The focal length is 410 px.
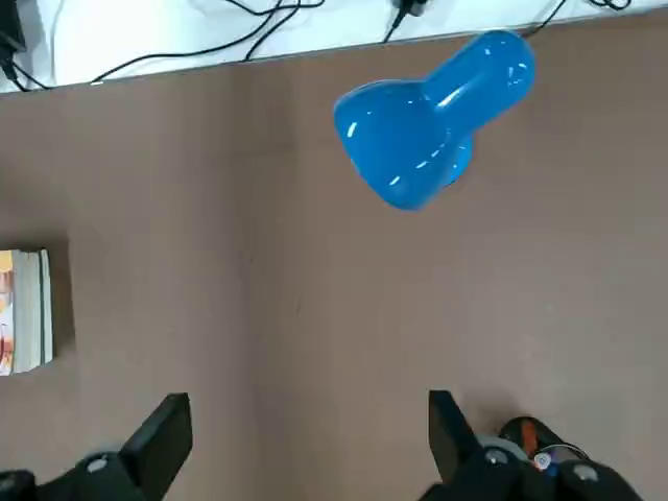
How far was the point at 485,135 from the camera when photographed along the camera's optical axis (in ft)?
1.95

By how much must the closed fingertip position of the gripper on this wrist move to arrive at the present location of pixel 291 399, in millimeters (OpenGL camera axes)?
(-56, -162, -439)

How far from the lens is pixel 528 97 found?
1.942 feet

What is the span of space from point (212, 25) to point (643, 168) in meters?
0.68

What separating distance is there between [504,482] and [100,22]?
0.79 metres

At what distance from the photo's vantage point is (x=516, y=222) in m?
0.59

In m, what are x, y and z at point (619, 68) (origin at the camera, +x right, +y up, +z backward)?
(0.416, 0.270, -0.588)

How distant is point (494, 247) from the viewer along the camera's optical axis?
589 millimetres

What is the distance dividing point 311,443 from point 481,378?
0.27 meters

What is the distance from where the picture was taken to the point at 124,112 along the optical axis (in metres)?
0.61

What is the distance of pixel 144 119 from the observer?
61.3cm

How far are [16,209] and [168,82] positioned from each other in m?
0.30

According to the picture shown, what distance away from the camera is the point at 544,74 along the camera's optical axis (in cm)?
59.2

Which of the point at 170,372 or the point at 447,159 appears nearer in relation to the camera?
the point at 447,159

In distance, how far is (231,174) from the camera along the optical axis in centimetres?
60.5

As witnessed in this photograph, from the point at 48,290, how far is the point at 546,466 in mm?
731

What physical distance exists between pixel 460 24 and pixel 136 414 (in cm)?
76.5

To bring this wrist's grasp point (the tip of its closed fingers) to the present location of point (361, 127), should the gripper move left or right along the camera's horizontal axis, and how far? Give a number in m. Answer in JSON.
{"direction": "right", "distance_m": 0.027}

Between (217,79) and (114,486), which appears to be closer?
(114,486)

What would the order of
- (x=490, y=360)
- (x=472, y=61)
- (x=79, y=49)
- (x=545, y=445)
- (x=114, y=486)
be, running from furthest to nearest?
(x=79, y=49) > (x=490, y=360) > (x=545, y=445) > (x=472, y=61) > (x=114, y=486)

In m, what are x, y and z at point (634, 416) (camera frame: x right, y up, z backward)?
(0.430, -0.237, -0.578)

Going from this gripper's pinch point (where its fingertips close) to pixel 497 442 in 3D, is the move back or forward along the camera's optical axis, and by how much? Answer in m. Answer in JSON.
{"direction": "back", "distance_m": 0.050}

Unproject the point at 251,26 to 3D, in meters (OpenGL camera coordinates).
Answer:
(-0.129, 0.346, -0.615)

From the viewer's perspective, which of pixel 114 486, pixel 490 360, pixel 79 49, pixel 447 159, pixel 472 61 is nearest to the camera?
pixel 114 486

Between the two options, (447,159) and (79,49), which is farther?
(79,49)

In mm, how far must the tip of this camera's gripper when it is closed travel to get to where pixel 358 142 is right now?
192

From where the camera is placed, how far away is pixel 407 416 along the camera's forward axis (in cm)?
58.9
